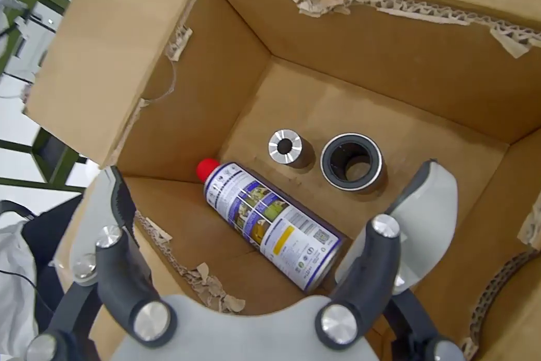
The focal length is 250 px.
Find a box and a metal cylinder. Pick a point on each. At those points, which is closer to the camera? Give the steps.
Box: pixel (431, 23), depth ≈ 13.3 cm
Metal cylinder: pixel (290, 150), depth ≈ 28.4 cm
Comparison: 13.3 < 28.4
Closer: box
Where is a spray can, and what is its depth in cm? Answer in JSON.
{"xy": [302, 244], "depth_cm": 22.9}
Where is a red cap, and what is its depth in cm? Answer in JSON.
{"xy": [207, 166], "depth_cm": 32.4}
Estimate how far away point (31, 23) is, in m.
1.272
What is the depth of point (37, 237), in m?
0.668
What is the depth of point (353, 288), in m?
0.065
